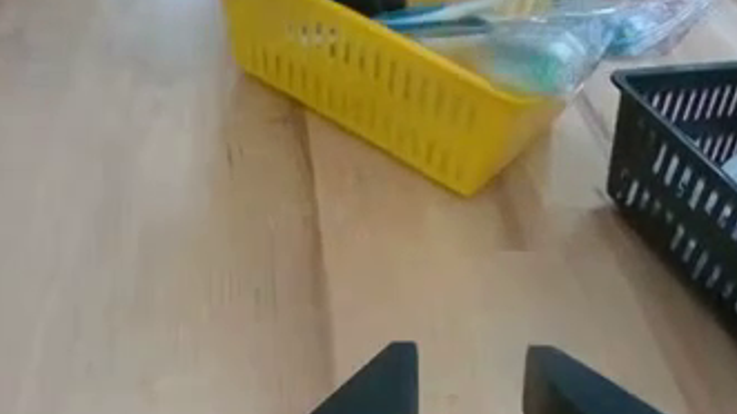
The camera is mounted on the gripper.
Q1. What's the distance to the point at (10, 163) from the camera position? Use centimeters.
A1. 26.3

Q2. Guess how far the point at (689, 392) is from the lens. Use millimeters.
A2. 227

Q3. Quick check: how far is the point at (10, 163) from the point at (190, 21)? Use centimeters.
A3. 12.9

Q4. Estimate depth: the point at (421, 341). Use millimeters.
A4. 227

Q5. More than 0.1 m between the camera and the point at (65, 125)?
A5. yep

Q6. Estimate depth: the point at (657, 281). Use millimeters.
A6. 267

